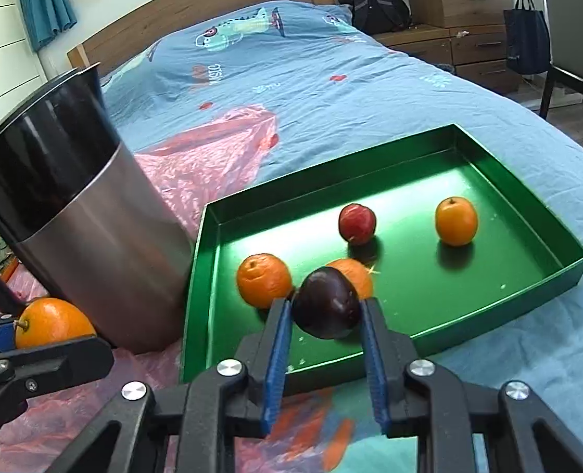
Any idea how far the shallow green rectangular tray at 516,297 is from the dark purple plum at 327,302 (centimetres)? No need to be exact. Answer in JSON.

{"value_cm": 13}

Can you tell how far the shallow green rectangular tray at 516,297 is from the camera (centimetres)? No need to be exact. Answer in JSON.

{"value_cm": 16}

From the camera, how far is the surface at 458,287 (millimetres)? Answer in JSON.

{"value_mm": 210}

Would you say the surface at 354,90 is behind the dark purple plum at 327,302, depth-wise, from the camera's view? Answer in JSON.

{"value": true}

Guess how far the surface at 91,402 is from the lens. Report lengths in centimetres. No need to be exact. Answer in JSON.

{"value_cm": 22}

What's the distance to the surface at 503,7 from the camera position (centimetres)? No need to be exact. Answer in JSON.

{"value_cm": 107}

